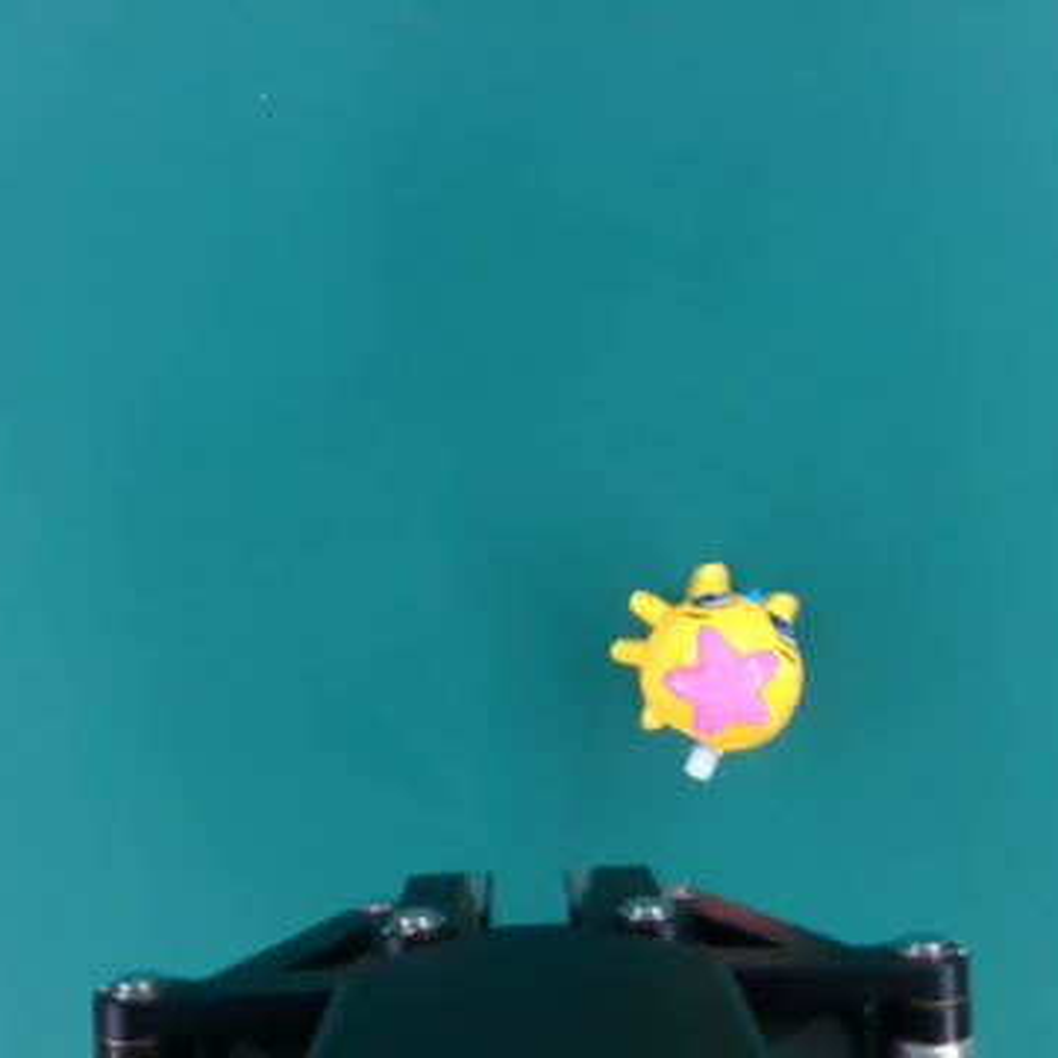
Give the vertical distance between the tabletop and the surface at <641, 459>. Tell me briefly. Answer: Measured up from the tabletop, the surface at <641, 459> is at 0.0 cm.
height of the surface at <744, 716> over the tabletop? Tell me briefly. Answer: The surface at <744, 716> is 3.8 cm above the tabletop.
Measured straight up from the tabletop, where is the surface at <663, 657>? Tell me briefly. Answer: The surface at <663, 657> is 2.7 cm above the tabletop.
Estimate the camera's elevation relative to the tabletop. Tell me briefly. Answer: The lens's height over the tabletop is 43.7 cm.
